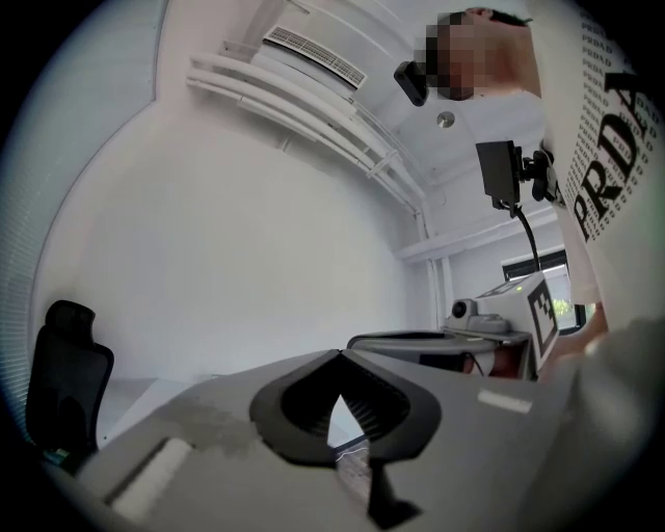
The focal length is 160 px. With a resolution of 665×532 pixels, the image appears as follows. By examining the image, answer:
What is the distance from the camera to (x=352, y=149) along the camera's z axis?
1408 mm

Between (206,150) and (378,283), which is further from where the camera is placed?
(378,283)

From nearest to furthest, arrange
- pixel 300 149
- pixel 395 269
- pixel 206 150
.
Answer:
1. pixel 206 150
2. pixel 300 149
3. pixel 395 269

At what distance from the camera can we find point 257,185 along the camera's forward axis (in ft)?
3.716

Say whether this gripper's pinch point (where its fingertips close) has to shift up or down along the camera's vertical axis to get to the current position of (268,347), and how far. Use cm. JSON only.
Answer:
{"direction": "down", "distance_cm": 47.8}

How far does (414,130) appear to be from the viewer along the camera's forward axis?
1513 millimetres

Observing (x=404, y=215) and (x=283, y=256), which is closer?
(x=283, y=256)

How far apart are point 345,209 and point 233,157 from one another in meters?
1.200

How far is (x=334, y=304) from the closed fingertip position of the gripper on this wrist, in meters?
1.205

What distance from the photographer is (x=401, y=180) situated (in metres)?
1.791

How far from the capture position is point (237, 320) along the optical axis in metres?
0.862

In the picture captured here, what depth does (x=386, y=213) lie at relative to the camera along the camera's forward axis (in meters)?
2.108

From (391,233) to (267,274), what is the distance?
66.49 inches

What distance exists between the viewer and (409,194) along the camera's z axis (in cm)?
195.8

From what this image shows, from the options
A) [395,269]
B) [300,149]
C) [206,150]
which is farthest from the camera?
[395,269]

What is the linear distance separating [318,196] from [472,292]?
202.6cm

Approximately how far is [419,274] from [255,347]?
2085 millimetres

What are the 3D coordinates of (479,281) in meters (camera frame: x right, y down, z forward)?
(1.691, 0.164, 1.434)

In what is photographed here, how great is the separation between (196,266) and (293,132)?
166.3 cm

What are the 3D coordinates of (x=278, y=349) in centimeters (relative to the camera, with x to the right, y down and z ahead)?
(-37.3, 55.9, 95.4)

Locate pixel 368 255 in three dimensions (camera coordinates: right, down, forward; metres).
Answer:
(0.371, -0.130, 1.677)

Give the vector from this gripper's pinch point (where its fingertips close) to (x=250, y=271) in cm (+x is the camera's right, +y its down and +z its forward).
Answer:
(-56.8, -2.2, 87.1)

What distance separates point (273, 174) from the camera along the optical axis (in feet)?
4.072

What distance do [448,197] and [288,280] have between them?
2329 mm

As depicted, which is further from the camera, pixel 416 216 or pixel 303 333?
pixel 416 216

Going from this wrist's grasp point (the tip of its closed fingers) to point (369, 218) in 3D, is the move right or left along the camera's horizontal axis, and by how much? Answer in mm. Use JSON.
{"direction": "right", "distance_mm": 422}

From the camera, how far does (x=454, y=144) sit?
1.509 meters
